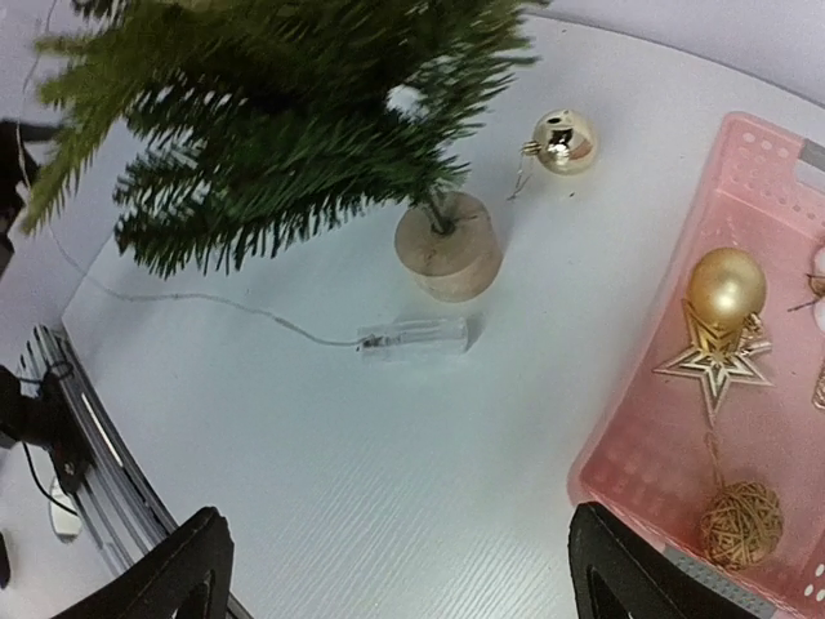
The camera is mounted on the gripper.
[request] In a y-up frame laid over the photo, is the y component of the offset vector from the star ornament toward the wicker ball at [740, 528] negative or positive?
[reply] negative
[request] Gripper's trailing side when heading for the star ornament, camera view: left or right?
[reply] left
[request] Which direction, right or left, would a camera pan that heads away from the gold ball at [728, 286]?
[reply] left
